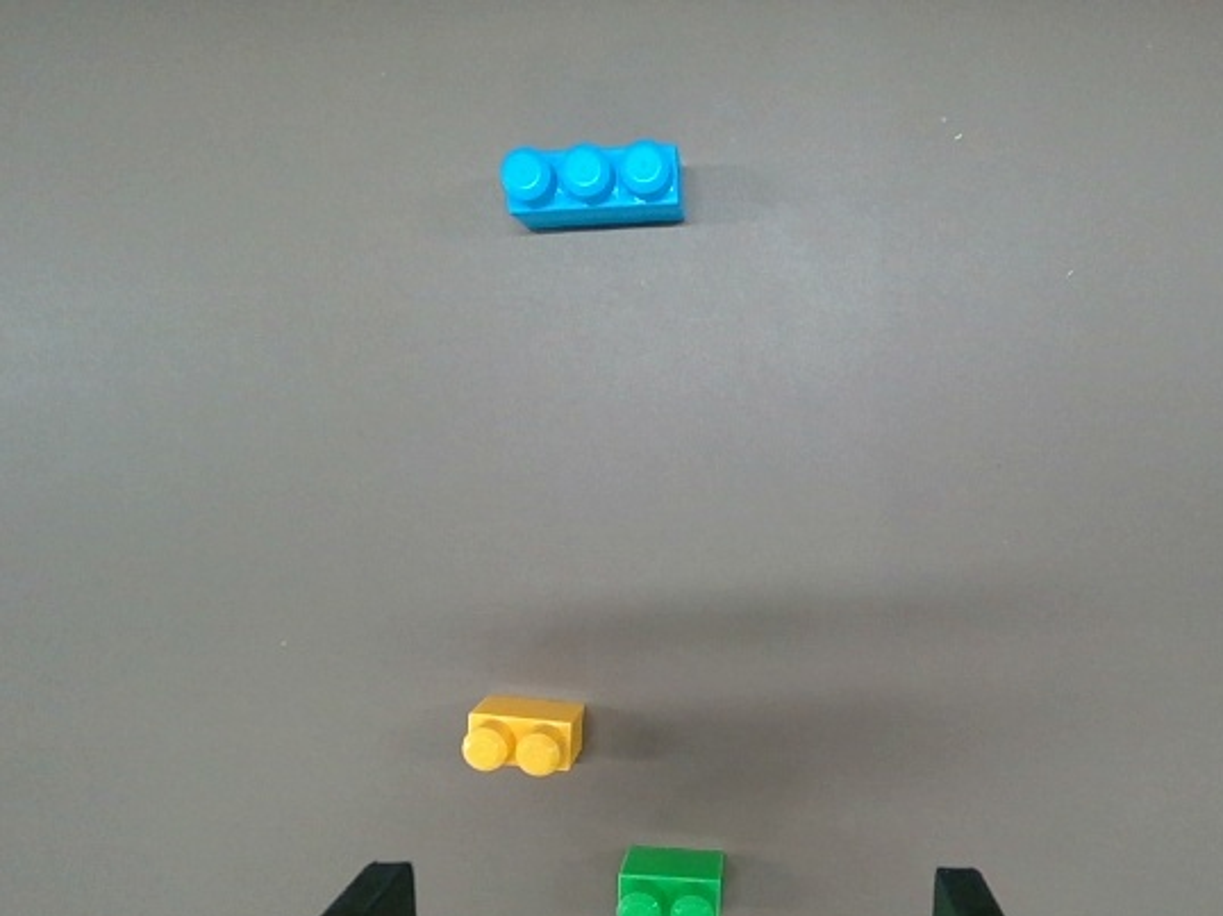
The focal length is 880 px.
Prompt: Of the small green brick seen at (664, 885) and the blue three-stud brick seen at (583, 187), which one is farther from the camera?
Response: The small green brick.

